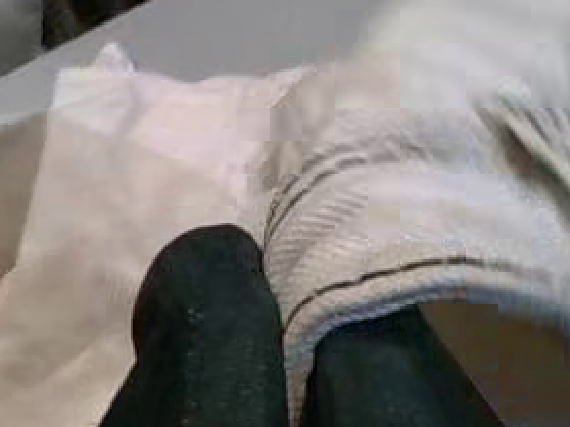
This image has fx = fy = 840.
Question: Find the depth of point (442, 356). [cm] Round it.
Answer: 7 cm

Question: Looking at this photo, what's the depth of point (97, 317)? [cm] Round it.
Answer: 27 cm

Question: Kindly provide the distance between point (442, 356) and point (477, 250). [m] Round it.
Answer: 0.01 m

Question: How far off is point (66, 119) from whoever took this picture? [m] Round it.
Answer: 0.31 m

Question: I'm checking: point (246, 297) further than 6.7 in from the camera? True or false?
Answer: false

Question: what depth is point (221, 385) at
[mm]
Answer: 64 mm

